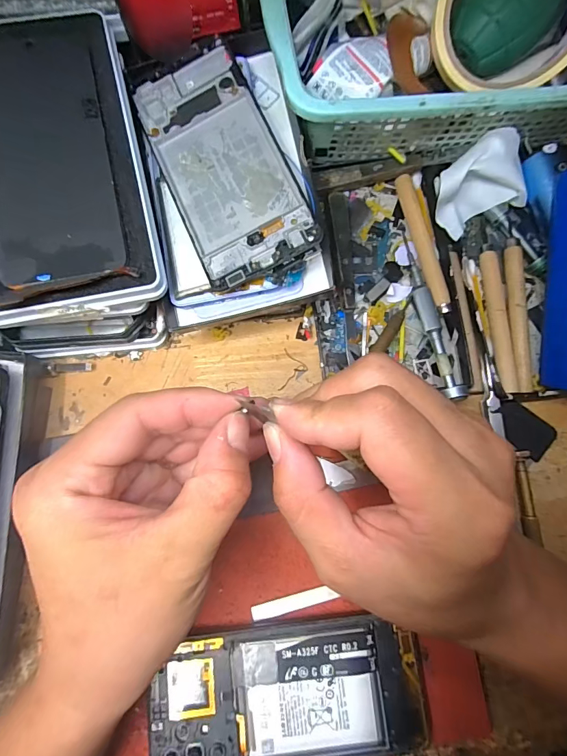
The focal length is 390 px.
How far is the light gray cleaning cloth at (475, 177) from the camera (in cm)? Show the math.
Edges: (514, 128), (455, 241)
Actual span ≈ 8.8 cm
Span in the image = √((514 − 455)² + (241 − 128)²) = 127 px
Distance from the camera = focal length × actual span / span in the image = 390 × 8.8 / 127 = 27.0 cm
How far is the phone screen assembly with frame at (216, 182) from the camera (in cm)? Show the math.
Edges: (181, 67), (270, 272)
Actual span ≈ 13.5 cm
Span in the image = √((270 − 181)² + (272 − 67)²) = 223 px
Distance from the camera = focal length × actual span / span in the image = 390 × 13.5 / 223 = 23.6 cm
